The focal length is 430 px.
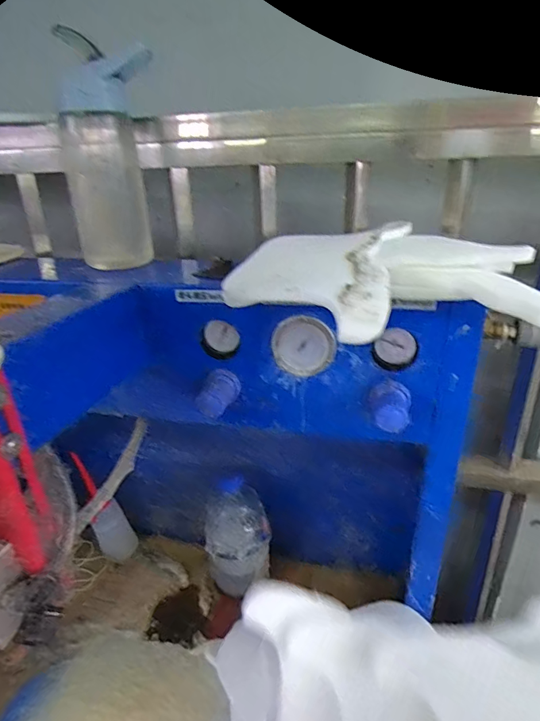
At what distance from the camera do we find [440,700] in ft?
0.911

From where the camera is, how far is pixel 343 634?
31.3 cm

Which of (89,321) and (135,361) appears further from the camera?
(135,361)

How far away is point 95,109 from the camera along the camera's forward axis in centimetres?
41.1

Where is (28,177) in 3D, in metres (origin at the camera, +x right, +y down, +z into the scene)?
(-0.299, -0.226, 0.533)

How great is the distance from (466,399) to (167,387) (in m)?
0.301

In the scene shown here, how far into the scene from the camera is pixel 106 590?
610 millimetres

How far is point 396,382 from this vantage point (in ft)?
1.282

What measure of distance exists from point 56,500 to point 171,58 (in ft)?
2.019

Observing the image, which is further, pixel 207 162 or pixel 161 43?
pixel 161 43

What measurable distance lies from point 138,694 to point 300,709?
28.8cm

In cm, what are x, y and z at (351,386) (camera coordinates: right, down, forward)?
(7.7, 2.5, 40.7)

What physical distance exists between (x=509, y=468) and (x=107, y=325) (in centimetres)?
49.4

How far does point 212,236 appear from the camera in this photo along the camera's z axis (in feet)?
2.036

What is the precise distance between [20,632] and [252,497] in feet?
1.042

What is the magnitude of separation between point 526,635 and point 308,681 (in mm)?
156

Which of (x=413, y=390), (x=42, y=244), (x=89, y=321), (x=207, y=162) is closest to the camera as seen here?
(x=89, y=321)

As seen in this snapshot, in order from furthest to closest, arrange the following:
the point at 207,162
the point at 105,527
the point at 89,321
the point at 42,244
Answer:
the point at 105,527 → the point at 42,244 → the point at 207,162 → the point at 89,321

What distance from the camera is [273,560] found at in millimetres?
624

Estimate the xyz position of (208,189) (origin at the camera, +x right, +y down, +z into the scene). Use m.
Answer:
(-0.082, -0.228, 0.574)

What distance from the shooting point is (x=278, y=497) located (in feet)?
1.999

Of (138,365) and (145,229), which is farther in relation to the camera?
(145,229)

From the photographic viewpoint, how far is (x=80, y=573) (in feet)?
2.059
